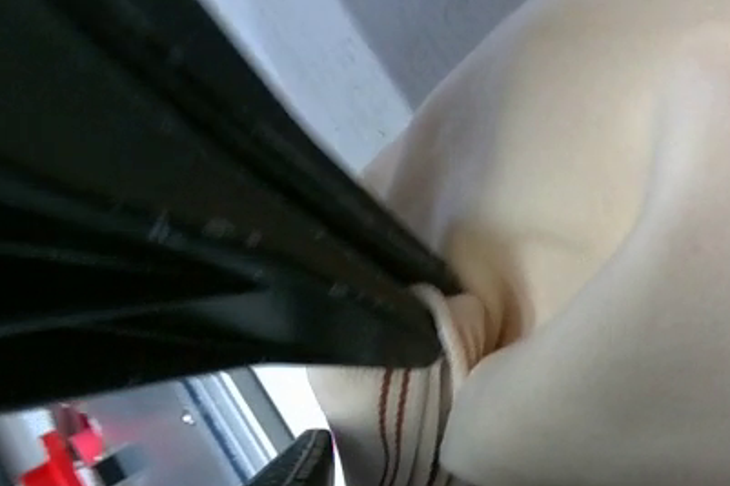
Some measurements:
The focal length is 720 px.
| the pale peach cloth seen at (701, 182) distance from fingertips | 8.8 cm |
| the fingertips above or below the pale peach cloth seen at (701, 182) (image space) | below |
